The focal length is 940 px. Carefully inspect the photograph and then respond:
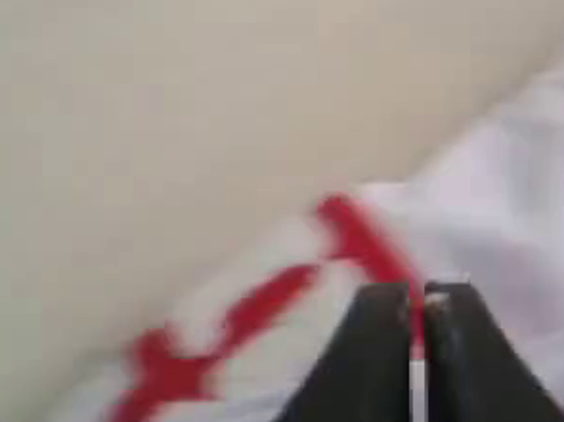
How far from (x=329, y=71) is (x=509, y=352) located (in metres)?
0.225

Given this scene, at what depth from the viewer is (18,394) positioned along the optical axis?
0.280m

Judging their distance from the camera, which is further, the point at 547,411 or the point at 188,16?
the point at 188,16

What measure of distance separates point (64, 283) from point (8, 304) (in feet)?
0.052

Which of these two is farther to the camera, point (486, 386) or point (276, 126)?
point (276, 126)

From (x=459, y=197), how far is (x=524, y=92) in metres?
0.044

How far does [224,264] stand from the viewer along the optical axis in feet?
0.950

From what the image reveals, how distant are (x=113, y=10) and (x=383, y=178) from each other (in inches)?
4.45

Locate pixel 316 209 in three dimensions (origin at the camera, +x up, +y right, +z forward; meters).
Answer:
(0.001, 0.011, 0.294)

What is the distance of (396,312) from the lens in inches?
4.19

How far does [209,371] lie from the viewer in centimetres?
27.7

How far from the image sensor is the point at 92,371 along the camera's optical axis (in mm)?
281

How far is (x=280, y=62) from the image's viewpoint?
0.316m

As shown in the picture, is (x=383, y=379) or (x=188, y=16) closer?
(x=383, y=379)

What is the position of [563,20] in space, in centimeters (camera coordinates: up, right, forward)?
(6.5, 9.6, 31.2)

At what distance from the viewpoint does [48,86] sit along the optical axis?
12.60 inches

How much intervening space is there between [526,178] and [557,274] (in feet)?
0.105

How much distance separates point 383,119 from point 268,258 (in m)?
0.059

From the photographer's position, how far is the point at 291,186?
0.976 ft

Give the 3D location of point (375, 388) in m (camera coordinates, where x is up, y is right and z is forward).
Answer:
(-0.017, 0.009, 0.091)

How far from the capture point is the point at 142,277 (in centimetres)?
29.1
